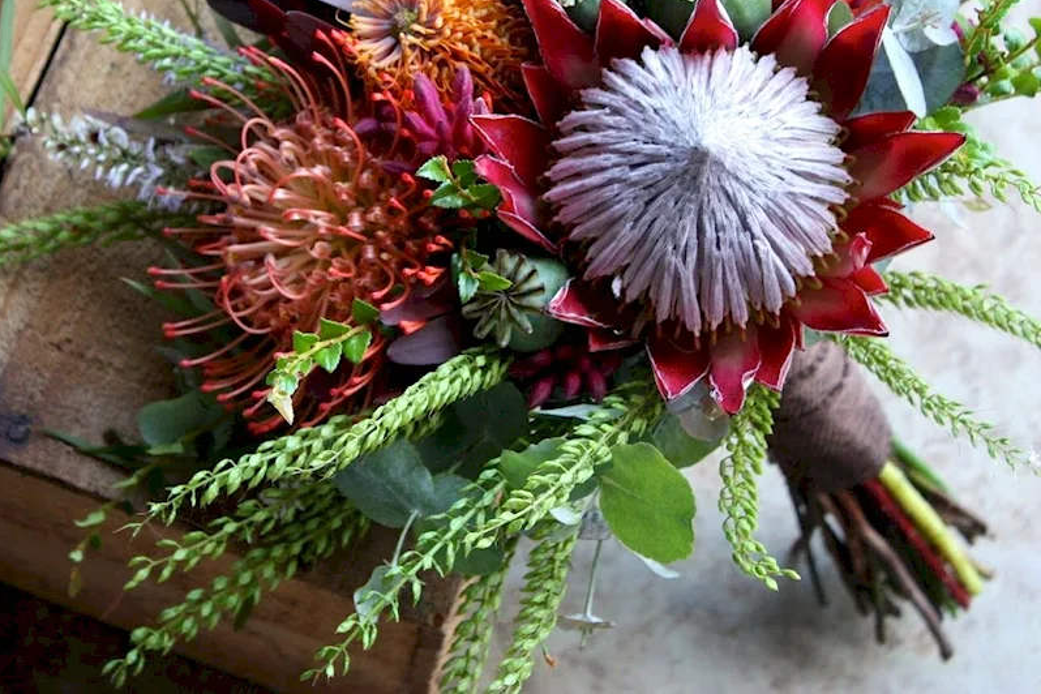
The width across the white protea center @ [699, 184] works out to 8.4 cm.
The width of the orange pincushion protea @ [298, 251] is 11.1 cm.
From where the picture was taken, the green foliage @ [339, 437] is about 55.2 cm away.
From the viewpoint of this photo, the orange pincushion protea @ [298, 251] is 58.8 cm away.
